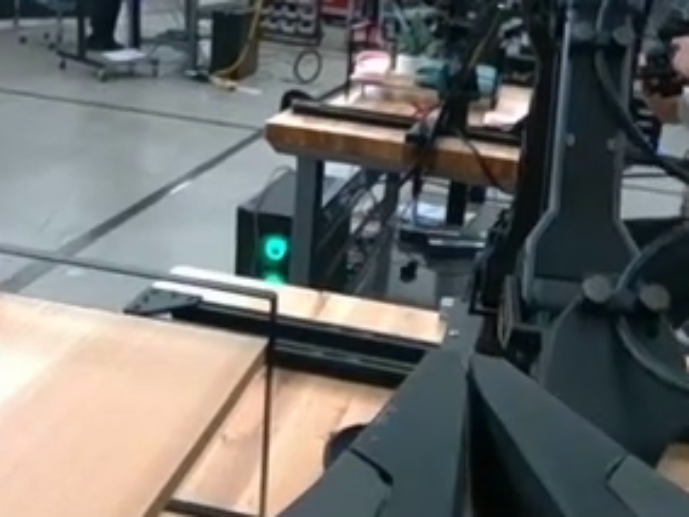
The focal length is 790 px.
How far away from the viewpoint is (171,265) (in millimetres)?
3125

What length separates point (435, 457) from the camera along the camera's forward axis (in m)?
0.074

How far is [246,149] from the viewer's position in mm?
4721

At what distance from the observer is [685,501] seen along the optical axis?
6.4 centimetres

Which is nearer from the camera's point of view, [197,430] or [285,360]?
[197,430]

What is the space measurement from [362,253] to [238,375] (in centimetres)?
223.0

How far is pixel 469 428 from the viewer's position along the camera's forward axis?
87 mm

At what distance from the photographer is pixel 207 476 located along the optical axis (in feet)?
2.054

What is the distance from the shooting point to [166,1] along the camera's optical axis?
6.025 meters

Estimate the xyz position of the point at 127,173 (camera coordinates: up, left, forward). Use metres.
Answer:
(0.438, 1.109, 4.149)

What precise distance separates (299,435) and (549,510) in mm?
637

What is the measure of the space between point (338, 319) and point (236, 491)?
0.298 metres

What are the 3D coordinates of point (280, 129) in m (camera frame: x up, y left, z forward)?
(0.301, 0.147, 1.861)

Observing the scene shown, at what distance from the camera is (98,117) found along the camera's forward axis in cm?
508.9

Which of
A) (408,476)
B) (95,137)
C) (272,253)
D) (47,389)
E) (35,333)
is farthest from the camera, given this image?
(95,137)

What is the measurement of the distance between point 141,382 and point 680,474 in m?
0.470

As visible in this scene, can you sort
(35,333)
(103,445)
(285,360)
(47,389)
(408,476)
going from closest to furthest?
(408,476)
(103,445)
(47,389)
(35,333)
(285,360)

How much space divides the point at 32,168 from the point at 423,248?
2358mm

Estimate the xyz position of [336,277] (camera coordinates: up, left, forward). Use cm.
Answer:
(-5.8, 2.1, 238.3)

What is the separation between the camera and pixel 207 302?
87.8 cm

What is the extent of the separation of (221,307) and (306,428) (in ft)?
0.715

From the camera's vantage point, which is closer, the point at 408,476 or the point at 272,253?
the point at 408,476

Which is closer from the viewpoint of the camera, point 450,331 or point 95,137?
point 450,331
